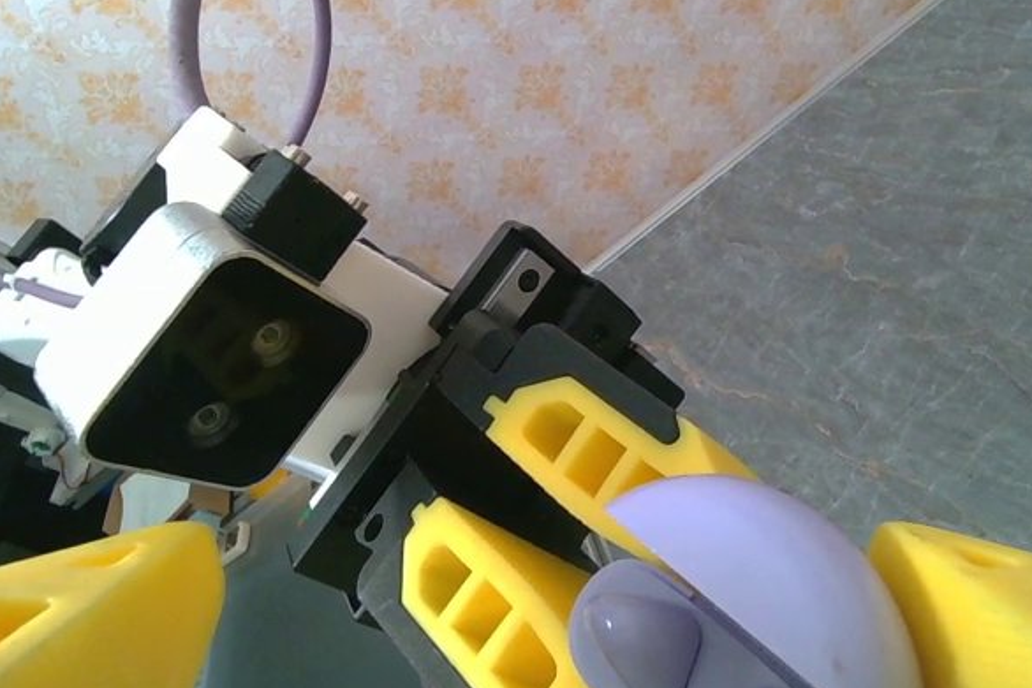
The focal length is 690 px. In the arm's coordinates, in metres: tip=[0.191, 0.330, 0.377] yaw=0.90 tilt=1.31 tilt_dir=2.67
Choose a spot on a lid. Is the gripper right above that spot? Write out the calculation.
Lid: pixel (779, 574)
Where the gripper would land: (593, 585)
Offset right in the image ≈ 0.028 m
Offset up in the image ≈ -0.008 m
Image right, in the arm's axes = (cos(yaw), sin(yaw)) = (cos(0.90), sin(0.90)) = (0.622, 0.783)
Image up, in the arm's axes = (-sin(yaw), cos(yaw)) = (-0.783, 0.622)
Move = offset right × image right + offset up × image up = 0.028 × (0.622, 0.783) + (-0.008) × (-0.783, 0.622) = (0.024, 0.017) m
Goal = tip + move = (0.191, 0.330) + (0.024, 0.017) = (0.215, 0.347) m
Length of the move = √(0.024² + 0.017²) = 0.029 m
Lined up (within 0.02 m)? 0.029 ≥ 0.02, so no
